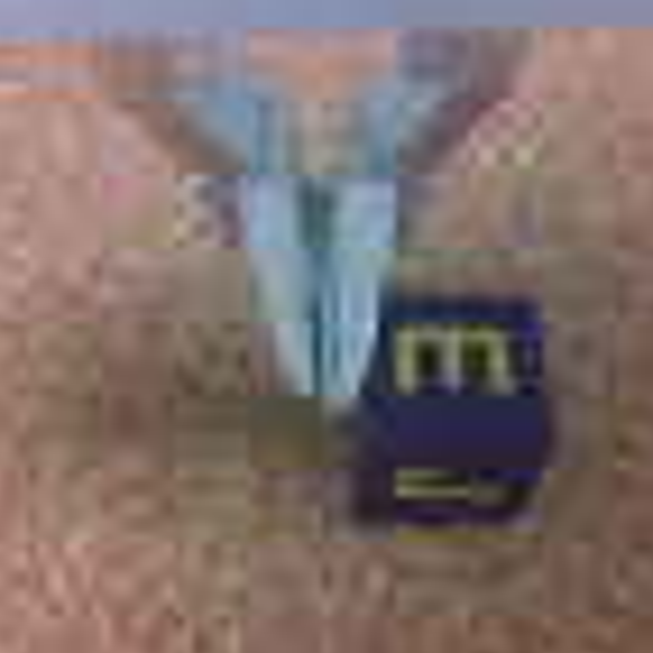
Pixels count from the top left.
- At which pixel can you see the purple block, and how far away, in cm?
- (446,427), 17 cm
